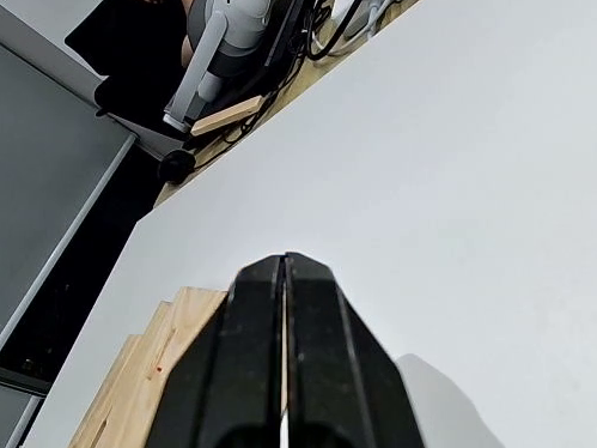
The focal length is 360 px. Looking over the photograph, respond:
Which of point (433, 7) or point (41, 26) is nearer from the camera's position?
point (433, 7)

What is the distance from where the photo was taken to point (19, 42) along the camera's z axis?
133.3 centimetres

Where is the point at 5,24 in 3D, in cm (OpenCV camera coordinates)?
(-104.6, -71.1, 128.3)

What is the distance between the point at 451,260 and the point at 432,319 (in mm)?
26

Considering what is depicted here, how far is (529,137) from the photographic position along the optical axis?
15.7 centimetres

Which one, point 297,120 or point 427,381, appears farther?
point 297,120

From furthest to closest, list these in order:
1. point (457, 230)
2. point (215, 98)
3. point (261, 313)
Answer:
point (215, 98) → point (457, 230) → point (261, 313)

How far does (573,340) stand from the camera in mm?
107

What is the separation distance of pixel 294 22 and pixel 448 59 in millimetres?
366

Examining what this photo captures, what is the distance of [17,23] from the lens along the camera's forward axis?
127.4 cm

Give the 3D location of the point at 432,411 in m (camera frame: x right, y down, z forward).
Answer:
(0.046, 0.064, 0.123)

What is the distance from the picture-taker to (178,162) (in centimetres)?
59.2

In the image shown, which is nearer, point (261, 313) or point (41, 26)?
point (261, 313)

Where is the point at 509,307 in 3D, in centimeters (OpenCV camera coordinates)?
(7.1, 2.8, 12.5)

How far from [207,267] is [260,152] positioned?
0.136 m

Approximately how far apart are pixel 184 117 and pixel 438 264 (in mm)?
579

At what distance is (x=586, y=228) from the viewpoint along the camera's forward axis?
121mm

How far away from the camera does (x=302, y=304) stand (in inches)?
2.84

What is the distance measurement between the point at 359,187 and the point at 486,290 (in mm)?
106

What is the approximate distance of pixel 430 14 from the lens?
0.276m

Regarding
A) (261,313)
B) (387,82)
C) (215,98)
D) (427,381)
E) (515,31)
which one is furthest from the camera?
(215,98)

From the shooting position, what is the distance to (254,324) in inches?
2.70

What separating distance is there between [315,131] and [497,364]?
23.8cm
